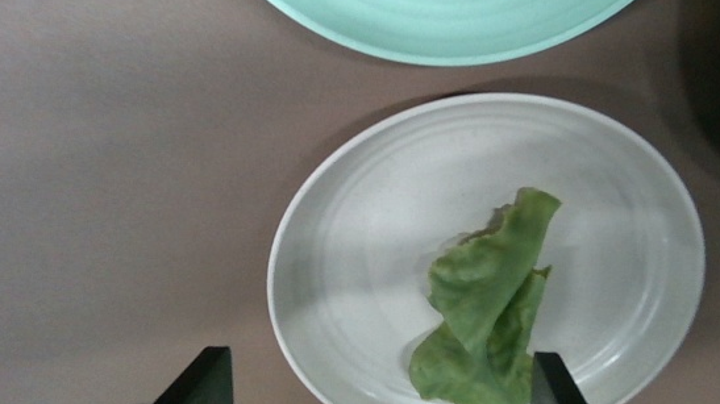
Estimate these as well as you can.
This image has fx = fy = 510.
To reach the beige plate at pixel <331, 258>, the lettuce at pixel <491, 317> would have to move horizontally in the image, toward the left.
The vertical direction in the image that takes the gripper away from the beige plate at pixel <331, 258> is down.
